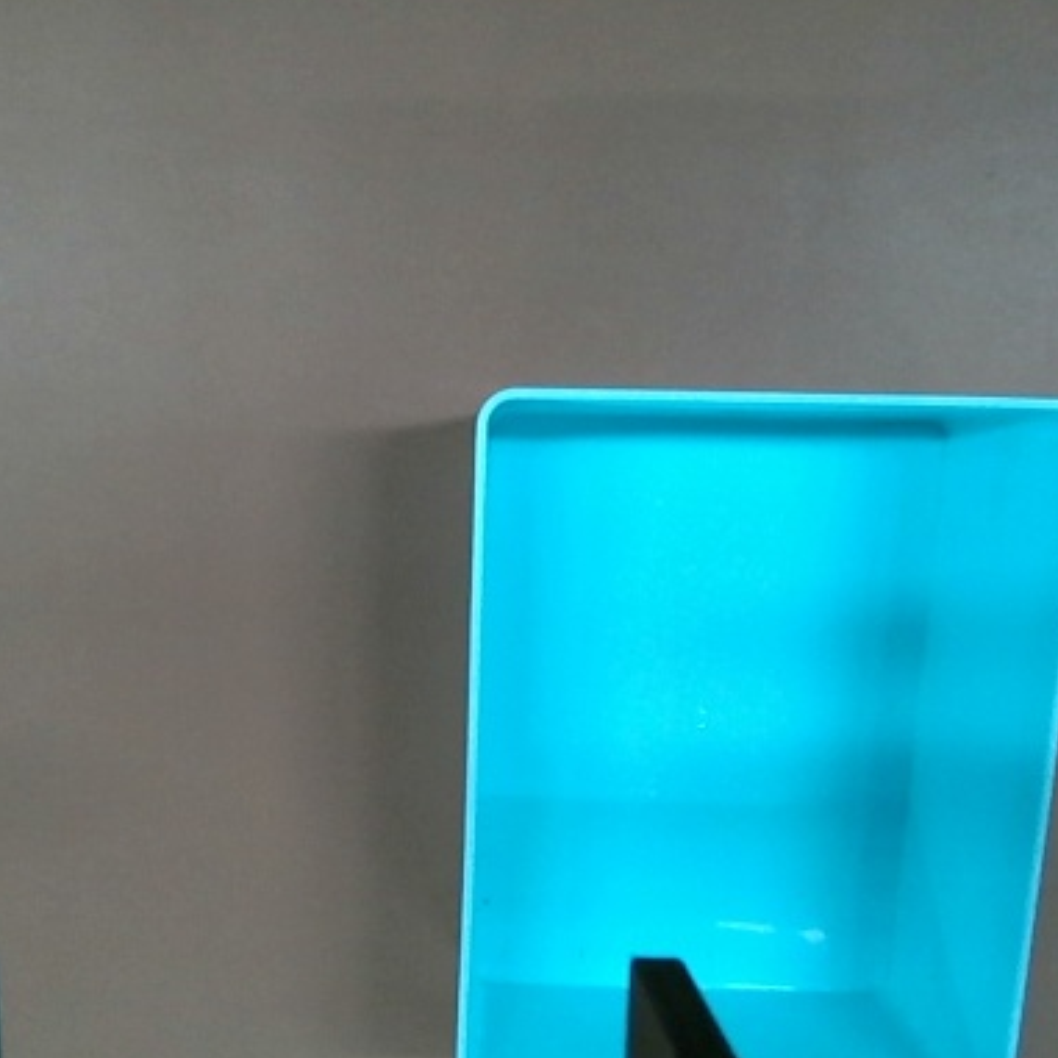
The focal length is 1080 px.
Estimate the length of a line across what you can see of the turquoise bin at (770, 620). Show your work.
True size ≈ 25.5 cm
Opposite edges: (469, 752), (1052, 770)
Apparent size = √((1052 - 469)² + (770 - 752)²) = 583 px
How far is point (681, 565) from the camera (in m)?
0.523
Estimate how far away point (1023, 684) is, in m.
0.449
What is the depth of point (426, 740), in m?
0.542
